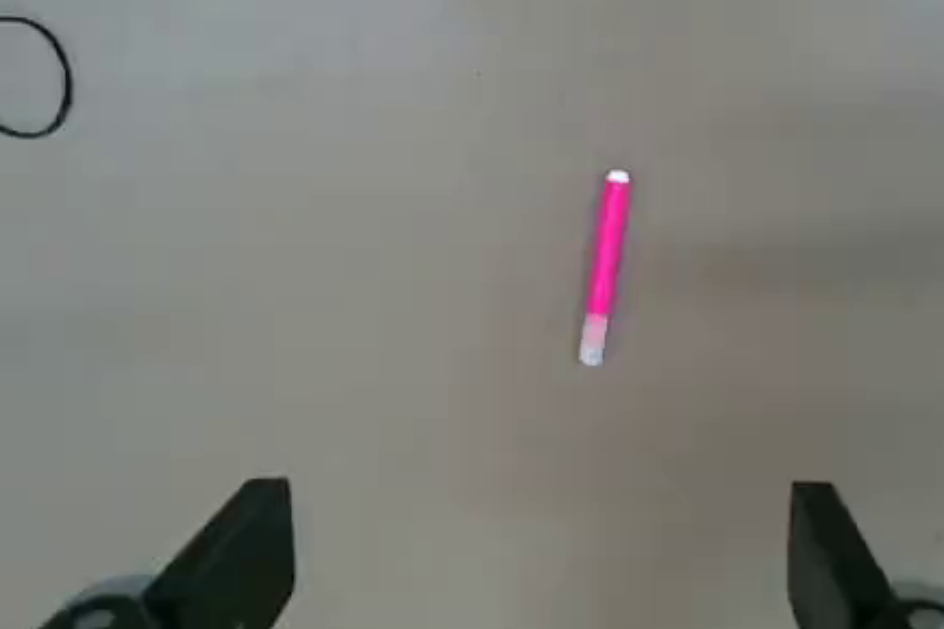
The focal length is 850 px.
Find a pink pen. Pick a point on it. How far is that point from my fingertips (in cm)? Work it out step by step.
Where the fingertips would meet: at (546, 495), depth: about 15.6 cm
Pink pen: at (614, 218), depth: about 55.5 cm
Forward = object depth - fingertip depth = 55.5 - 15.6 = 39.9 cm
Right of the fingertips: about 2.3 cm
Down from the fingertips: about -5.2 cm
Total distance = sqrt(forward^2 + right^2 + down^2) = sqrt(39.9^2 + 2.3^2 + (-5.2)^2) = 40.3 cm
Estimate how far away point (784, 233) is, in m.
0.57
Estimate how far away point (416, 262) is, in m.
0.57
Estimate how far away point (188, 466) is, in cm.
59.1
